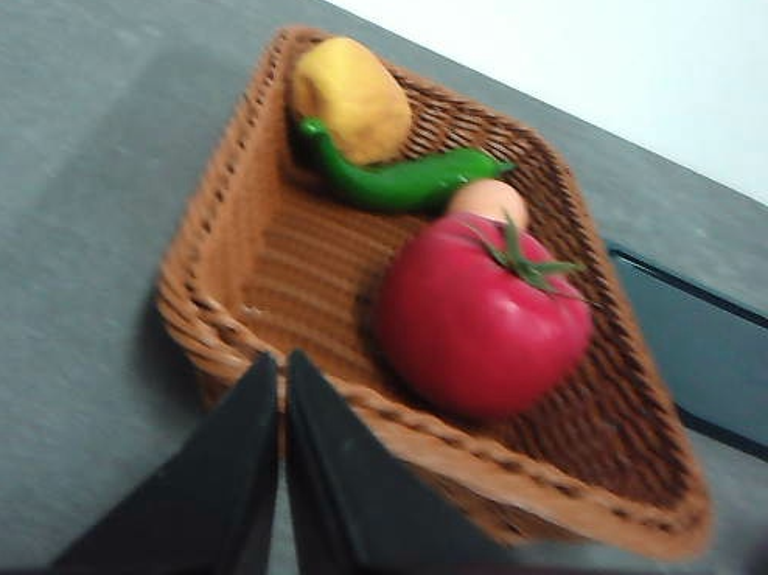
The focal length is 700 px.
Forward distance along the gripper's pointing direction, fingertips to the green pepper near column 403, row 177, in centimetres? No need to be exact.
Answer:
27cm.
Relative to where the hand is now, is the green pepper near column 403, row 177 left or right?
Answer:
Right.
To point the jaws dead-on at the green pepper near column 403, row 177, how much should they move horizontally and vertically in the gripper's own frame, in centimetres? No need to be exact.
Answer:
Right: 7cm, down: 5cm.
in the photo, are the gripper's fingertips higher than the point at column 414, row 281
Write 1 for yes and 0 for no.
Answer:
0.
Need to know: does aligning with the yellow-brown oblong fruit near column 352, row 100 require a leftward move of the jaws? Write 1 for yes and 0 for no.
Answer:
0
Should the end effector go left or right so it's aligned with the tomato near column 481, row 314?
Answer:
Right.
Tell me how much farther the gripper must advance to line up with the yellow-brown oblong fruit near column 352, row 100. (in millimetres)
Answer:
248mm.
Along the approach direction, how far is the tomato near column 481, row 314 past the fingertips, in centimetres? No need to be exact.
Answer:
12cm.
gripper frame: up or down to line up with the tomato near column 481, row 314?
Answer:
Down.
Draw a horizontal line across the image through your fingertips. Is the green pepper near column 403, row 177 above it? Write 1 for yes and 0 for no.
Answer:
1.
